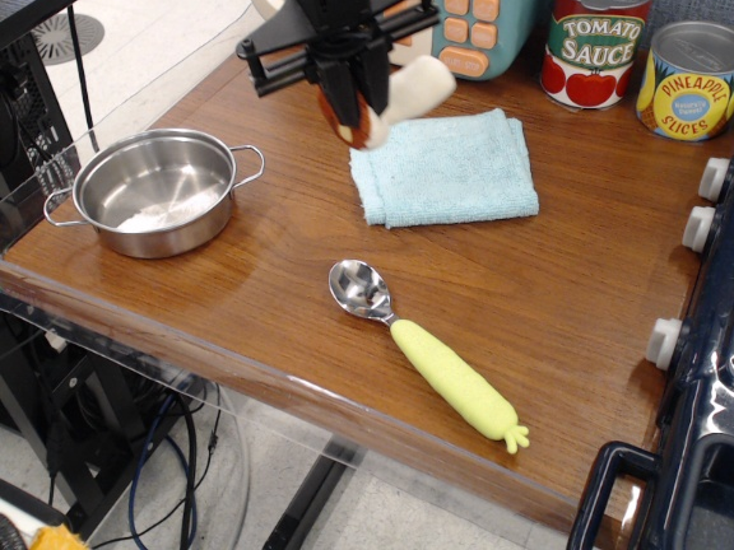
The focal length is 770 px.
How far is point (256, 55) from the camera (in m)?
0.36
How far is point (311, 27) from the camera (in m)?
0.37
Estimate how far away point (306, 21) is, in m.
0.37
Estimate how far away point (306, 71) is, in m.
0.39
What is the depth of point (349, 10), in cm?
36.4
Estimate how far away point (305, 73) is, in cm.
38.7
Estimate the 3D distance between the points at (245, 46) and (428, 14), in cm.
9.5
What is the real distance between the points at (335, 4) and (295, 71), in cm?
4.2
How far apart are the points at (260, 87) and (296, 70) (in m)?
0.02
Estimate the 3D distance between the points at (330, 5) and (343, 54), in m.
0.04
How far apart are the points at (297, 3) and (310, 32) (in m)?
0.03
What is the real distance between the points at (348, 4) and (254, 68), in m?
0.06
